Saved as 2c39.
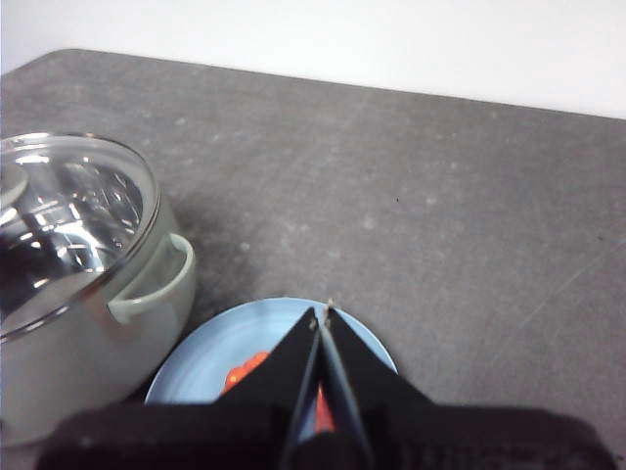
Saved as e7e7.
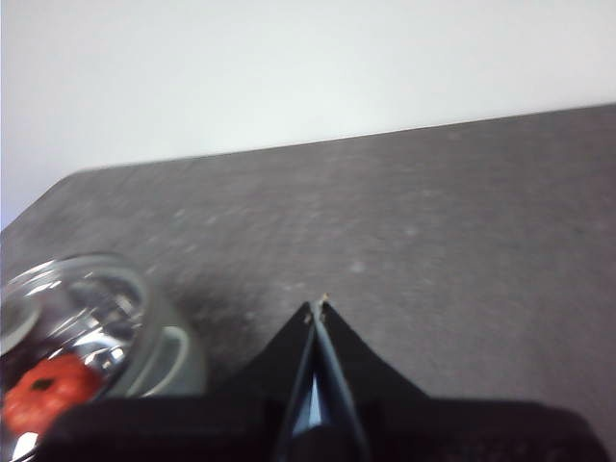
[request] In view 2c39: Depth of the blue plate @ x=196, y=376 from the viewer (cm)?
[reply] Approx. 37.9 centimeters.
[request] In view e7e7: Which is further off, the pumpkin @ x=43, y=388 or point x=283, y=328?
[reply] The pumpkin @ x=43, y=388.
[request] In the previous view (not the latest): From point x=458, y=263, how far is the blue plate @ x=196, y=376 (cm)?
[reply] Approx. 28.3 centimeters.
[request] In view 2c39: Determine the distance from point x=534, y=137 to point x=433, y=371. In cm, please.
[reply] Approx. 41.4 centimeters.
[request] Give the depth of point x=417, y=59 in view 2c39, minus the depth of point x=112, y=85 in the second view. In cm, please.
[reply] -13.7 centimeters.
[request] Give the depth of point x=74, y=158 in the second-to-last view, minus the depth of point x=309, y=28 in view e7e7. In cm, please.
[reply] -29.5 centimeters.
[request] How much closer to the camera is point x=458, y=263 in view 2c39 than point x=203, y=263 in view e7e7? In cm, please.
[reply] 16.0 centimeters.
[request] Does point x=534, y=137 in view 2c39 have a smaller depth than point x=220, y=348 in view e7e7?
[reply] No.
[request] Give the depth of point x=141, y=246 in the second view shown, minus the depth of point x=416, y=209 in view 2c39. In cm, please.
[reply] 17.0 centimeters.
